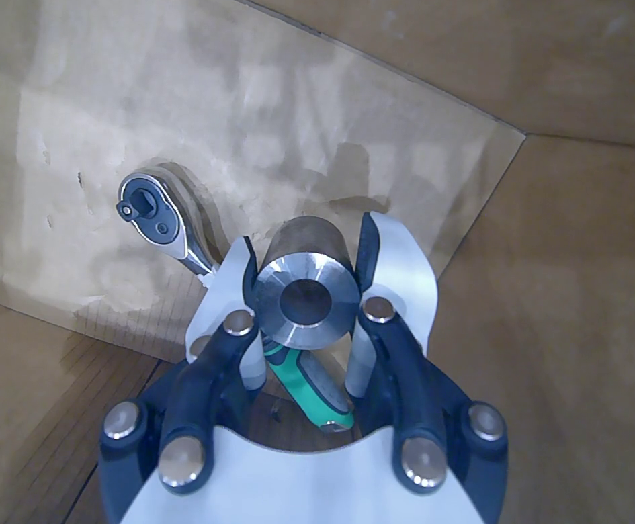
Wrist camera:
Question: Of the point at column 273, row 256 and the point at column 297, row 134, is the latter farther from the camera?
Answer: yep

Question: Give me the range from the camera to the ratchet at pixel column 149, row 209.
Answer: In this image, the depth of the ratchet at pixel column 149, row 209 is roughly 0.153 m.

Question: Work out how far the cylinder at pixel column 308, row 301 is from the ratchet at pixel column 149, row 209.
Answer: The cylinder at pixel column 308, row 301 and the ratchet at pixel column 149, row 209 sit about 0.097 m from each other.

Question: Compute the depth of the point at column 139, row 161 in camera coordinates.
Answer: The distance from the camera to the point at column 139, row 161 is 0.164 m.

Question: From the camera's point of view, is the point at column 347, row 24 or the point at column 151, row 183 farther away?
Answer: As for the point at column 151, row 183 and the point at column 347, row 24, the farther away is the point at column 151, row 183.

Question: Find the distance between the cylinder at pixel column 308, row 301 and the camera.
Answer: The distance between the lens and the cylinder at pixel column 308, row 301 is 0.107 m.

Question: does the point at column 0, row 75 sit further than 0.09 m away from the lens
Answer: yep

Question: Compute the depth of the point at column 427, row 106 in camera coordinates.
Answer: Seen from the camera, the point at column 427, row 106 lies at a depth of 0.150 m.

